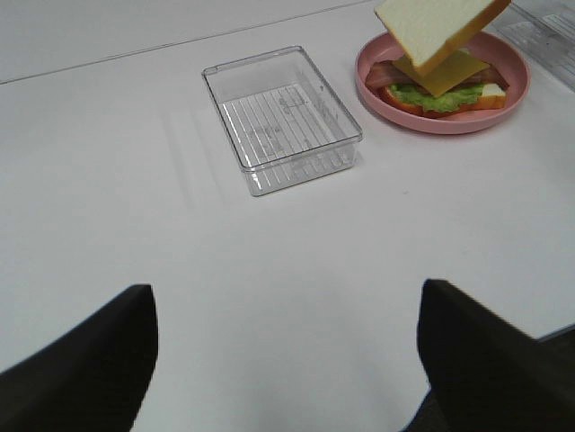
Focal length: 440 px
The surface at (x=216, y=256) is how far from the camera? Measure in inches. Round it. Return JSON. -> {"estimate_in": 17}
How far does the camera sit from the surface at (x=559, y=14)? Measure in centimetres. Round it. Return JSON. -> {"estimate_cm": 67}
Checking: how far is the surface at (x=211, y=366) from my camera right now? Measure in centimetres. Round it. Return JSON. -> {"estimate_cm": 36}
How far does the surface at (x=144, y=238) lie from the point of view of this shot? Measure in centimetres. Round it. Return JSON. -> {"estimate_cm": 45}
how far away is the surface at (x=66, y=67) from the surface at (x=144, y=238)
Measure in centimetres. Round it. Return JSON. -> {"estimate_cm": 36}
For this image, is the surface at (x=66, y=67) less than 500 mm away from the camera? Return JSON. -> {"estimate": false}
